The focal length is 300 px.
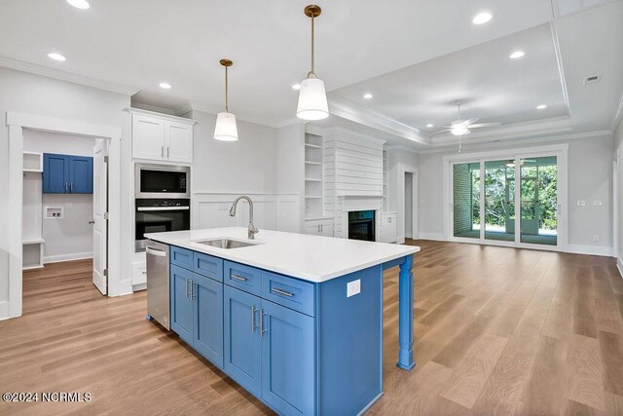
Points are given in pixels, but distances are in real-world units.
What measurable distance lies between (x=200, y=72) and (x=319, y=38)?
1566 mm

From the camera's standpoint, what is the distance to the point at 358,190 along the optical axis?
260 inches

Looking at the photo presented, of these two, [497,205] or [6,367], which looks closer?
[6,367]

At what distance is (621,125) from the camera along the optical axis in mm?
4996

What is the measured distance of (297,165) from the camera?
17.9ft

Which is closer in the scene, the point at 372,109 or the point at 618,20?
the point at 618,20

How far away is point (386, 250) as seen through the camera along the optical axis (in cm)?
202

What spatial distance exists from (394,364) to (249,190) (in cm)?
385

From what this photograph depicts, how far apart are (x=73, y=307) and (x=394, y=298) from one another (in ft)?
12.3

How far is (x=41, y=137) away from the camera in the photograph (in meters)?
5.62

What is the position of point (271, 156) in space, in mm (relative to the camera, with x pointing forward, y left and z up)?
(5723, 762, 973)

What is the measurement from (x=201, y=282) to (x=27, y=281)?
13.8 ft

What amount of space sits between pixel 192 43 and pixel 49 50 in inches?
57.1

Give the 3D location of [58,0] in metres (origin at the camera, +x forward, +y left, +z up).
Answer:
(2.26, 1.88, 1.54)

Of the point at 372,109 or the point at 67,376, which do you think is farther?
the point at 372,109

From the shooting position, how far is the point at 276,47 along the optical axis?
2.95 metres

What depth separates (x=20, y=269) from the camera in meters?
3.28

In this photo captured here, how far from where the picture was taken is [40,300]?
371cm

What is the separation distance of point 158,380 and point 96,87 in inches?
138

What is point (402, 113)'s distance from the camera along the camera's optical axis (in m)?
5.95

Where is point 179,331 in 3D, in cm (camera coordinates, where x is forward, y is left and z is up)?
(257, 112, -105)

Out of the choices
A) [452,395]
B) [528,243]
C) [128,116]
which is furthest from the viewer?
[528,243]

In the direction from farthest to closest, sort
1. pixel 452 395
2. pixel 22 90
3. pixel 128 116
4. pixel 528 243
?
pixel 528 243 > pixel 128 116 > pixel 22 90 > pixel 452 395
